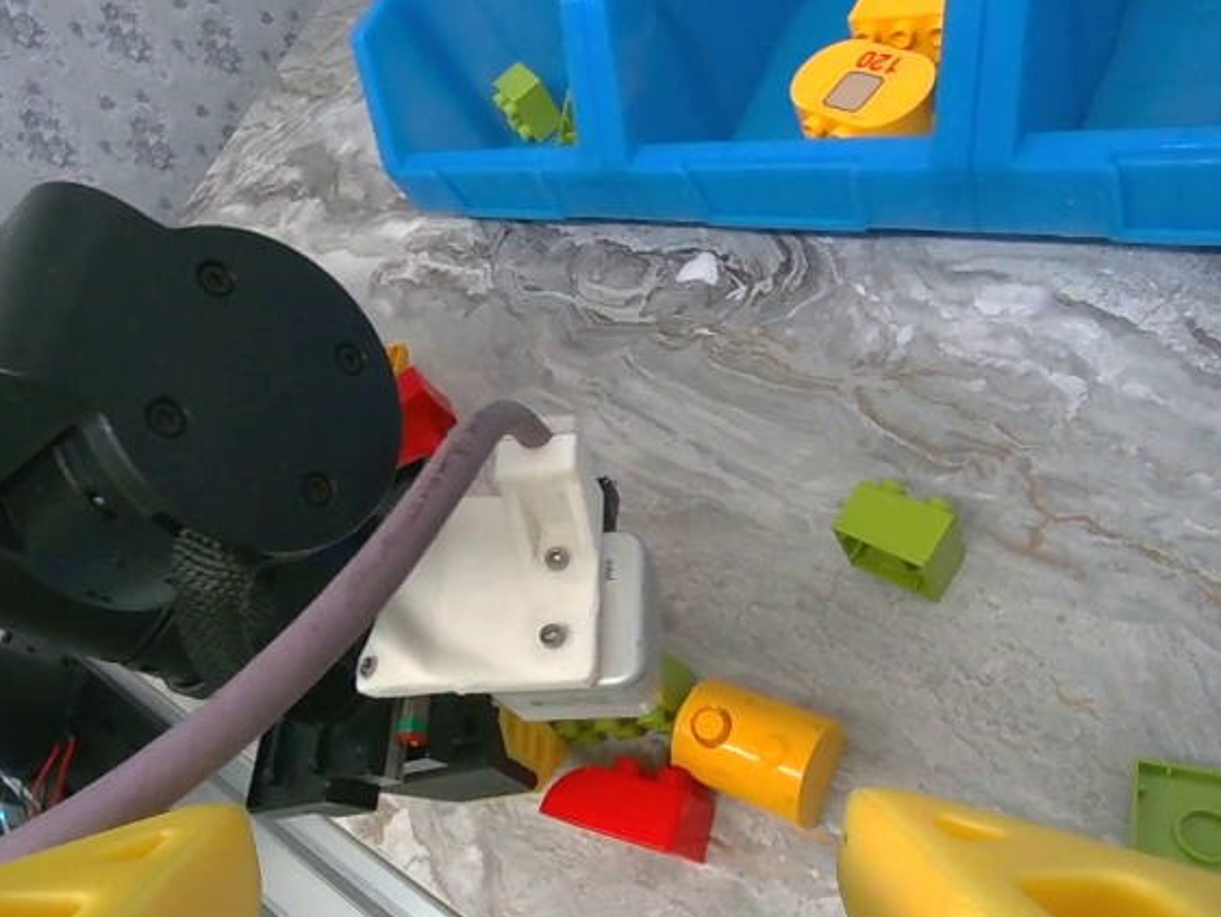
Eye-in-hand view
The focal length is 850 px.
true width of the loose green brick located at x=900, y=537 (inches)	1.6
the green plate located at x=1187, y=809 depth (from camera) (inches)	8.5
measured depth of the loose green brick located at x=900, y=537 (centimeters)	25.9
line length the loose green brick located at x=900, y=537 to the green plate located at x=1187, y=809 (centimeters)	9.8
